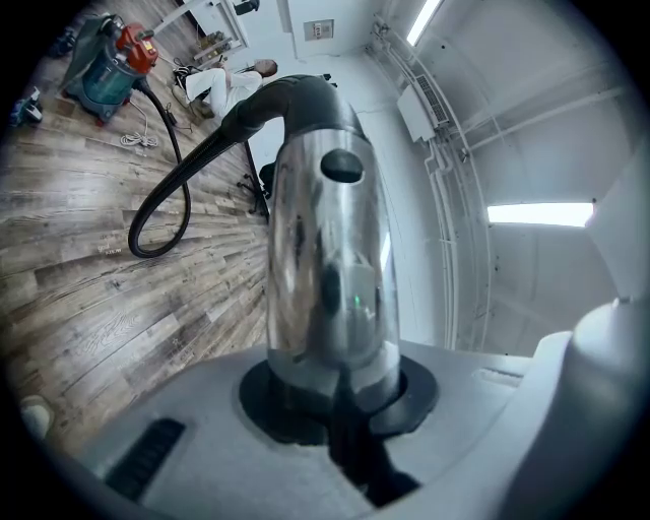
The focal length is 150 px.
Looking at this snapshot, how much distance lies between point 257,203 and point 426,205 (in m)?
2.87

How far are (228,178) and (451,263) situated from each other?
3.48 m

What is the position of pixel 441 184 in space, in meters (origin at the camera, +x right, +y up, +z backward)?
(1.637, 1.094, -1.852)

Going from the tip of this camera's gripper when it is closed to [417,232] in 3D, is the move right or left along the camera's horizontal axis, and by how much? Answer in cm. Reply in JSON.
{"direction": "right", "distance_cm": 158.3}

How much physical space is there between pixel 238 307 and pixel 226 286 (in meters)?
0.20

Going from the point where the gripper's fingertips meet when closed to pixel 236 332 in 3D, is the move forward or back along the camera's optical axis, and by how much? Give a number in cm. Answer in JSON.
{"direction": "forward", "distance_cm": 92.0}

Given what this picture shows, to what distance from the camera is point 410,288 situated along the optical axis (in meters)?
2.77

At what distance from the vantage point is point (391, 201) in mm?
2437

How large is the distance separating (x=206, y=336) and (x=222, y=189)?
1.43 metres

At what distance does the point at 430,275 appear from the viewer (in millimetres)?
2739

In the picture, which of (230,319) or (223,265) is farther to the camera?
(223,265)

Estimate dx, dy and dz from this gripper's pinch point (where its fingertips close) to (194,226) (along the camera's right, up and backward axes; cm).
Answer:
(-100.7, 28.6, -80.0)

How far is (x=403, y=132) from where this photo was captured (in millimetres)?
2172

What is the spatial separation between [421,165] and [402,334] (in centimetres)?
344.0

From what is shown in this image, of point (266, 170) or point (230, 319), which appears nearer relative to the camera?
point (230, 319)

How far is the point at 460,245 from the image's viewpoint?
7.703 feet

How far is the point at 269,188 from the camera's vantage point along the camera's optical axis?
190.6 centimetres

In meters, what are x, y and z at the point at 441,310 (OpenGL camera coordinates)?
(2.496, -1.167, -2.930)

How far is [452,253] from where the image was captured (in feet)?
6.82

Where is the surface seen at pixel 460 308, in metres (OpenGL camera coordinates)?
(2.795, -1.070, -2.636)

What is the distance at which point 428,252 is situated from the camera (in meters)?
2.64

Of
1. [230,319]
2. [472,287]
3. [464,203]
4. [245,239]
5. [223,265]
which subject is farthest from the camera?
[472,287]

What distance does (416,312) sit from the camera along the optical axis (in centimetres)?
289.3

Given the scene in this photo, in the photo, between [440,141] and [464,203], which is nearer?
[440,141]

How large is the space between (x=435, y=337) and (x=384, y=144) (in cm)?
432.9

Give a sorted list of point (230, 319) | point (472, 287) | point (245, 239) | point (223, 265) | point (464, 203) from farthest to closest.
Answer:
point (472, 287)
point (464, 203)
point (245, 239)
point (223, 265)
point (230, 319)

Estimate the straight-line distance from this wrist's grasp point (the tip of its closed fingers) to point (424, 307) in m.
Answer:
3.54
